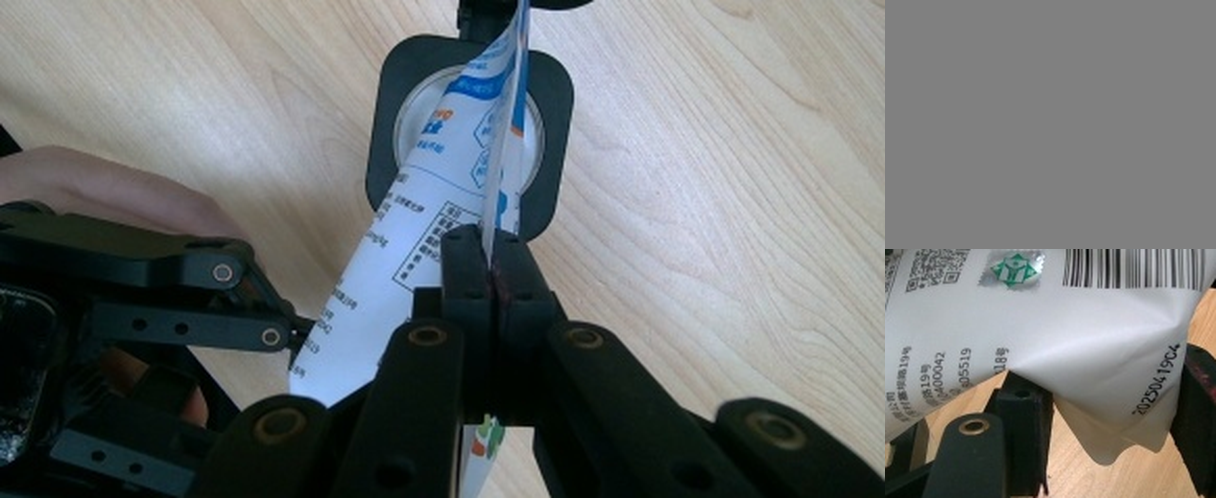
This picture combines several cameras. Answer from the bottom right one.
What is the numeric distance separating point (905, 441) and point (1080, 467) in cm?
11.8

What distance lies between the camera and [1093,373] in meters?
0.072

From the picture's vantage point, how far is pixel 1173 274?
68 millimetres

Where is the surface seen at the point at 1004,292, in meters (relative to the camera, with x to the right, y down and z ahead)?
(-0.009, -0.017, 0.073)

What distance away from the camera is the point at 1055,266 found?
72mm

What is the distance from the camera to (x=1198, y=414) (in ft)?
0.245

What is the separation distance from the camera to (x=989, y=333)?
72 millimetres

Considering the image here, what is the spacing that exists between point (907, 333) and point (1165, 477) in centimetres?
16.5

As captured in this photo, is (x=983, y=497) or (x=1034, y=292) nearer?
(x=983, y=497)

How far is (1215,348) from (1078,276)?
10.12 inches

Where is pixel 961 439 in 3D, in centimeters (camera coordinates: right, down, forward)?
(-1.5, 1.1, 6.3)

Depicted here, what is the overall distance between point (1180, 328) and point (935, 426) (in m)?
0.213

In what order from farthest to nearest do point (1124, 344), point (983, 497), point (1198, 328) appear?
point (1198, 328) > point (1124, 344) > point (983, 497)

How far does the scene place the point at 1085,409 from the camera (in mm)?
79

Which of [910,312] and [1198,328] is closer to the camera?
[910,312]

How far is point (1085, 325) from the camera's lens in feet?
0.233

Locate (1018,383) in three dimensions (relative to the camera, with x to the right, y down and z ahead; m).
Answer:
(-0.006, 0.002, 0.075)

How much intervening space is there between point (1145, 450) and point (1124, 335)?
6.45 inches

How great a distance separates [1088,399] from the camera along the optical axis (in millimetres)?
76

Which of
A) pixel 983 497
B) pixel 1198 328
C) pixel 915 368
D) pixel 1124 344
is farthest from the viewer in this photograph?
pixel 1198 328

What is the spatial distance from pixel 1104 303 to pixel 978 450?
0.037 metres

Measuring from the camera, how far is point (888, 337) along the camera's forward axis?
93 mm

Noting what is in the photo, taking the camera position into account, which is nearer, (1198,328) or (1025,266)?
(1025,266)
